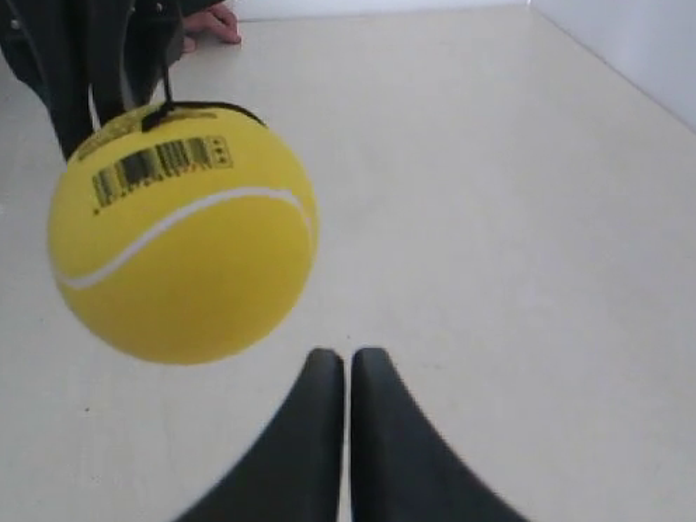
How far is the surface at (86, 421) from the surface at (150, 38)?
The distance of the surface at (86, 421) from the surface at (150, 38) is about 22.7cm.
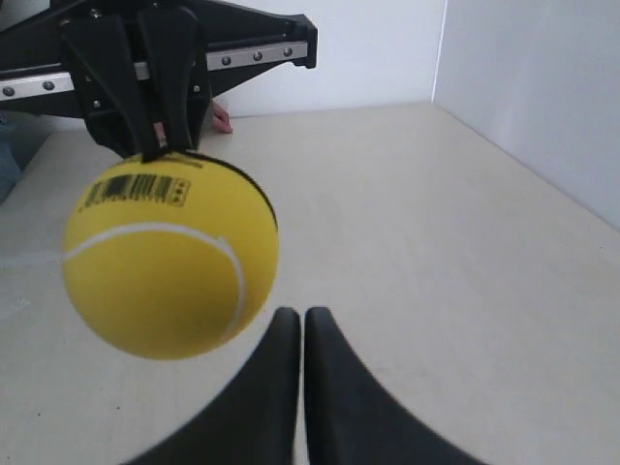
How far is the ball located at (166, 261) from the surface at (447, 81)?
The distance of the ball located at (166, 261) from the surface at (447, 81) is about 84.7cm.
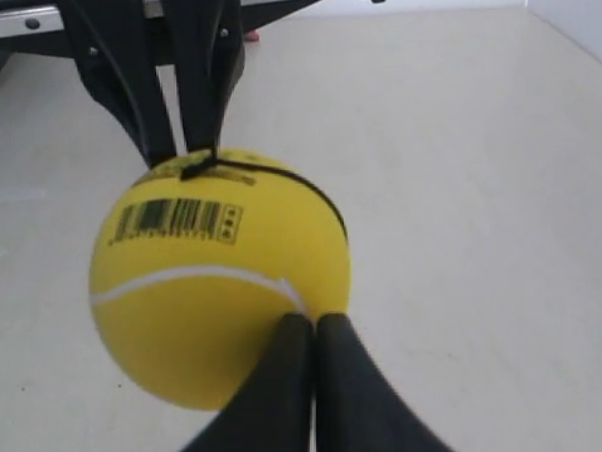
How far is the surface at (297, 33) from the ball located at (204, 293)?
The distance of the surface at (297, 33) from the ball located at (204, 293) is about 76.2cm.
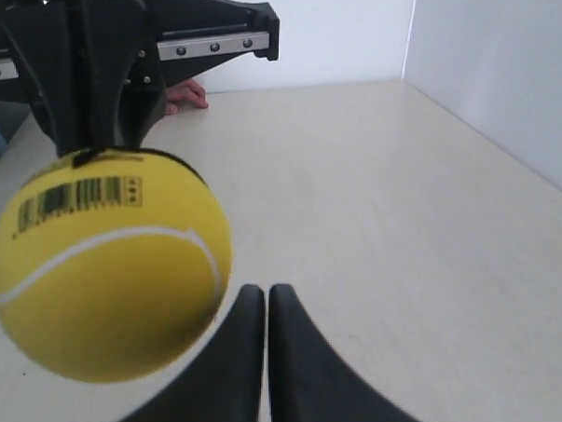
How far is the surface at (62, 335) from the surface at (321, 235)?
The distance of the surface at (62, 335) from the surface at (321, 235) is about 38.4cm.
